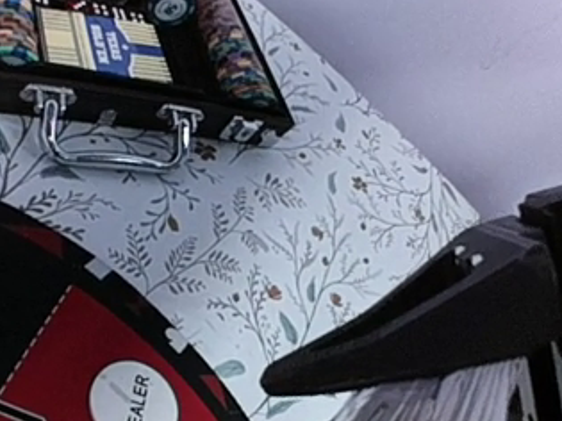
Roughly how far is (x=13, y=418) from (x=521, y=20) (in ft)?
1.959

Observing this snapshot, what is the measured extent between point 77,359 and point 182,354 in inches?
2.45

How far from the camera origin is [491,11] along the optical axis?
1.989 feet

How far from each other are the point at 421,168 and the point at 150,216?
1.185ft

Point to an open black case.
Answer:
(79,91)

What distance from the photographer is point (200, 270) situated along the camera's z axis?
368mm

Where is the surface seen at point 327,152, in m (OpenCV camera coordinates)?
(0.041, -0.052, 0.539)

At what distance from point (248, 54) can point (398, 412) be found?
0.387 m

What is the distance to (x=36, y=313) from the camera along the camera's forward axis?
282mm

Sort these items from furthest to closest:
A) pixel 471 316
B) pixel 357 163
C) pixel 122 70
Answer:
pixel 357 163 → pixel 122 70 → pixel 471 316

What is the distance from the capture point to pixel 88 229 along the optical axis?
1.096ft

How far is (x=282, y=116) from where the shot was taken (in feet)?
1.499

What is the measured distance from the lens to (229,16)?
0.484 metres

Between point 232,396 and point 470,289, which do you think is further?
point 232,396

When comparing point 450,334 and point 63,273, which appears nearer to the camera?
point 450,334

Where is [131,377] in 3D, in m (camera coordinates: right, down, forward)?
(-0.076, 0.083, 0.292)

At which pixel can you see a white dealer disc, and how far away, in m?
[132,407], 0.281 m

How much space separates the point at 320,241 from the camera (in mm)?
457

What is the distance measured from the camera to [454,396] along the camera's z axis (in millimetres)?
117
